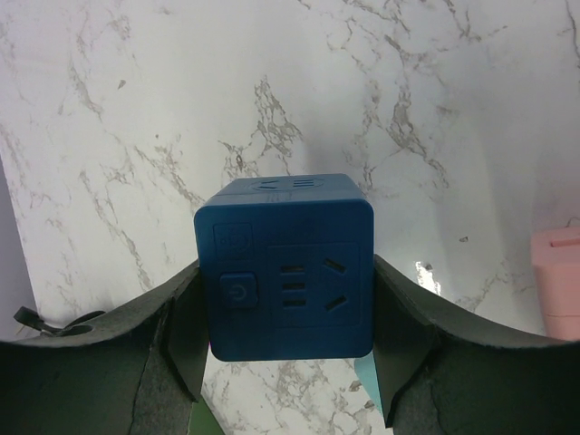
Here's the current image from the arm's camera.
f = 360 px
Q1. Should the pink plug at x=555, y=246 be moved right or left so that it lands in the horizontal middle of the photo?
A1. left

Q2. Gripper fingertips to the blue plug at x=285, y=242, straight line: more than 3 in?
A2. nope

